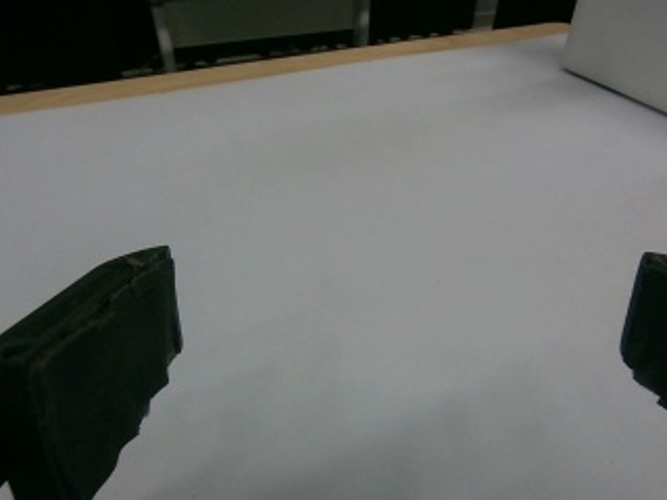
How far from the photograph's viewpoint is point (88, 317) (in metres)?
0.065

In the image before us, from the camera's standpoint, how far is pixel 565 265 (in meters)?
0.230

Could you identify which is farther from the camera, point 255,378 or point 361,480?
point 255,378

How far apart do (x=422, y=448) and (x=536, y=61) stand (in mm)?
447

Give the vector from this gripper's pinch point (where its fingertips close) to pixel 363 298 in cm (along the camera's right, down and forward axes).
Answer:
(-0.2, 1.5, 9.9)

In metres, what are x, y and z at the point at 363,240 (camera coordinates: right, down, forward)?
(0.017, -0.005, 0.244)

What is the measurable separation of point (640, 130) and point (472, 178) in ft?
0.577

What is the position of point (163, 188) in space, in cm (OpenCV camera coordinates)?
(-10.2, -3.7, 27.8)

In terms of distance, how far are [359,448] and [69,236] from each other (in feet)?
0.609

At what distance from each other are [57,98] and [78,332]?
43.0 cm

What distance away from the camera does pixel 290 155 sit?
311 millimetres

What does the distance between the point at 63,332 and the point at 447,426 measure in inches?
5.53

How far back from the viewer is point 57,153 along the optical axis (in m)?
0.306

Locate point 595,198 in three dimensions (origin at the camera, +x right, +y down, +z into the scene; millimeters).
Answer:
(166, -32, 277)

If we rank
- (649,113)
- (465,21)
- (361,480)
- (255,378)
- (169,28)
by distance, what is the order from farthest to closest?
(465,21)
(169,28)
(649,113)
(255,378)
(361,480)

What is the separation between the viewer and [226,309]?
0.677 feet

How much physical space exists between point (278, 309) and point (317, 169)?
120 millimetres

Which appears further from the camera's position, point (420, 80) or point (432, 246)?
point (420, 80)

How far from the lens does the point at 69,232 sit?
24.6cm

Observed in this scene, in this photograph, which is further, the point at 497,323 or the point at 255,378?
the point at 497,323

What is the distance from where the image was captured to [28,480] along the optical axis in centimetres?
6.0

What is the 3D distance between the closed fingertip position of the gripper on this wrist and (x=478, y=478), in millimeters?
86

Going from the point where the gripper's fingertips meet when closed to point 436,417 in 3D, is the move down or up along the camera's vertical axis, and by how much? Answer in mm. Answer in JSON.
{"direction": "down", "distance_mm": 55}

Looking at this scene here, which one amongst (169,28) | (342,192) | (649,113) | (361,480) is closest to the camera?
(361,480)

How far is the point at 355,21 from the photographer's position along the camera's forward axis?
1786mm

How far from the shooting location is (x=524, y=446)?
0.520 feet

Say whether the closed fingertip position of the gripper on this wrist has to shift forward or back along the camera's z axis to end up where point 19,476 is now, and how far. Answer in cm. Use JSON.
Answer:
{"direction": "back", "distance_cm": 5.3}
